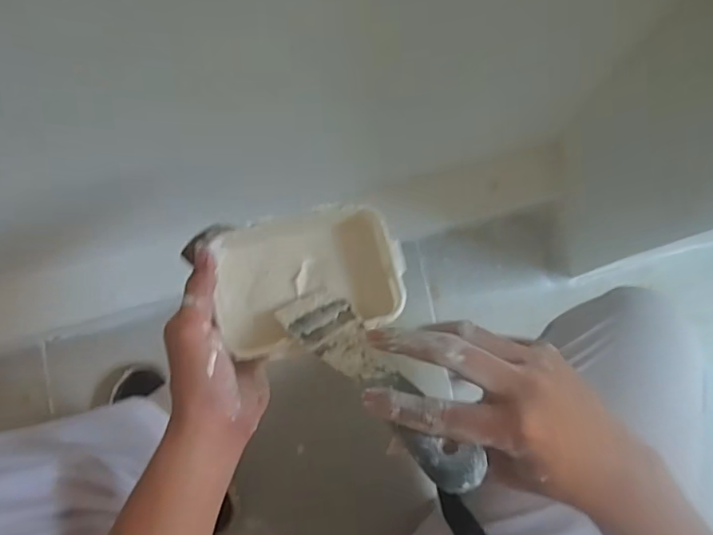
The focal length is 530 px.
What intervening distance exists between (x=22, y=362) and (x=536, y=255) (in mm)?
815

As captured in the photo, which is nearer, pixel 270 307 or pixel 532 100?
pixel 270 307

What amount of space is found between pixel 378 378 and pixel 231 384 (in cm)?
10.9

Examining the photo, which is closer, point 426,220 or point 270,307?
point 270,307

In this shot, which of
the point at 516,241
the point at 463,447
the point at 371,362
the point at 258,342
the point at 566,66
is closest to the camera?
the point at 463,447

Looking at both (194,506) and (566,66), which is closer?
(194,506)

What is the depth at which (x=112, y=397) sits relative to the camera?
2.646 feet

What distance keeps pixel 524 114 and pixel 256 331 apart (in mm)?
603

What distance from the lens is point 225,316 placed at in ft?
1.373

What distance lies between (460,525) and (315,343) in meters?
0.230

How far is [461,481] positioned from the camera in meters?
0.277

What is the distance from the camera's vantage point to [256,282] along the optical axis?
43.2 centimetres

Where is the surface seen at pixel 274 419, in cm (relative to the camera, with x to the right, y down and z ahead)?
(-14.1, 26.3, 92.7)

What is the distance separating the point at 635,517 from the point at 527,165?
0.619 m

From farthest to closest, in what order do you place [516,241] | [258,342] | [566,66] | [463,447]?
1. [516,241]
2. [566,66]
3. [258,342]
4. [463,447]

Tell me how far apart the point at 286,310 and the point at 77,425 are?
33.1 cm

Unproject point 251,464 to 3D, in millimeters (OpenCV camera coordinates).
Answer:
(-175, 330, 901)

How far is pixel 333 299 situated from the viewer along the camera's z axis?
416 millimetres

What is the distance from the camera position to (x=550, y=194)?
0.842 m

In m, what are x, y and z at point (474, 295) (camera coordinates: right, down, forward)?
(0.194, 0.045, 0.865)

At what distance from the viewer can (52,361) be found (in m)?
0.835

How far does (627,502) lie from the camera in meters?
0.323

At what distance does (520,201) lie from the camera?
85.1 centimetres
